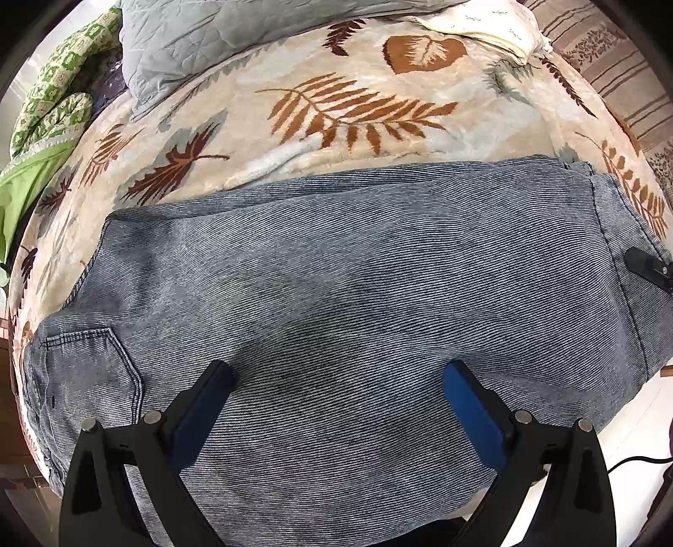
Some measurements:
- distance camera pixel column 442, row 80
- Pixel column 442, row 80 sits about 18.0 centimetres away.
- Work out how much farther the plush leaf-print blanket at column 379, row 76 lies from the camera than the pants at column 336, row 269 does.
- About 7.1 centimetres.
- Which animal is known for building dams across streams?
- Beavers are known for building dams across streams.
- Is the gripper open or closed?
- The gripper is open.
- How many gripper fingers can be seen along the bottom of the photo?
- There are two gripper fingers.
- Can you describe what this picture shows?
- A two-fingered gripper is positioned over a piece of grey-blue denim clothing spread out on a bed with a leaf-patterned blanket.
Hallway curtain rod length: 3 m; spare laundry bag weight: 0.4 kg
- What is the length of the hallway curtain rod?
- 3 m
